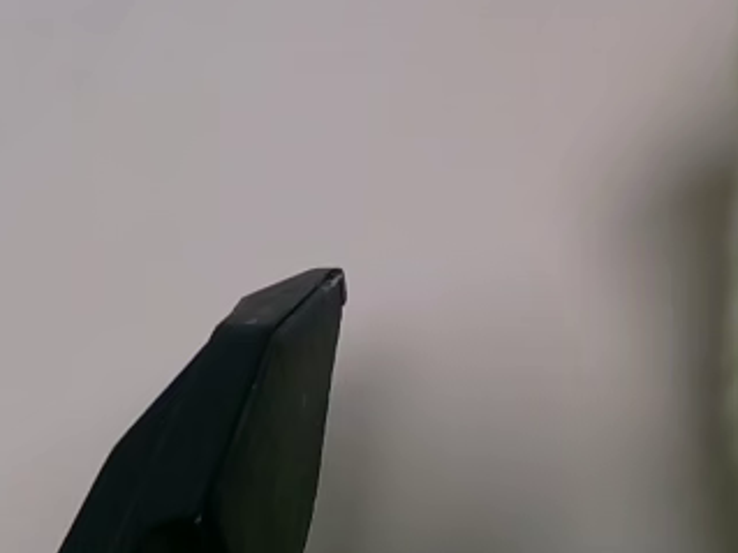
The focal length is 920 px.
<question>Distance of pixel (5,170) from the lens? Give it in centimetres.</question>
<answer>21.2 centimetres</answer>
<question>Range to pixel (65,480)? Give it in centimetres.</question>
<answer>16.8 centimetres</answer>
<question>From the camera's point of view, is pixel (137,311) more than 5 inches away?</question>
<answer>yes</answer>
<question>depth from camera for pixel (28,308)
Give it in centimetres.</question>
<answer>19.0 centimetres</answer>
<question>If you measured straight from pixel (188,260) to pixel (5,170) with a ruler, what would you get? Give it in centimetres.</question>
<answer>5.1 centimetres</answer>
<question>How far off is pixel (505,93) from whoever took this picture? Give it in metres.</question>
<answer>0.211 metres</answer>
